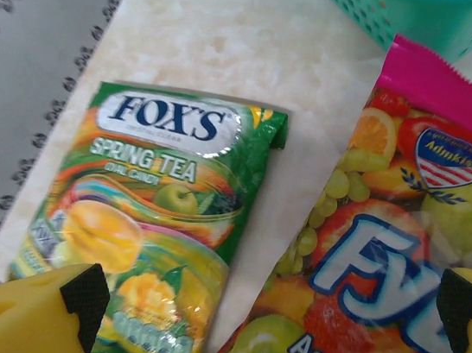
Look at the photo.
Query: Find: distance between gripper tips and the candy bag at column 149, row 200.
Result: ~108 millimeters
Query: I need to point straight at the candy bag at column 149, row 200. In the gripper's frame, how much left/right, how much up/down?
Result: left by 65 millimeters, then down by 26 millimeters
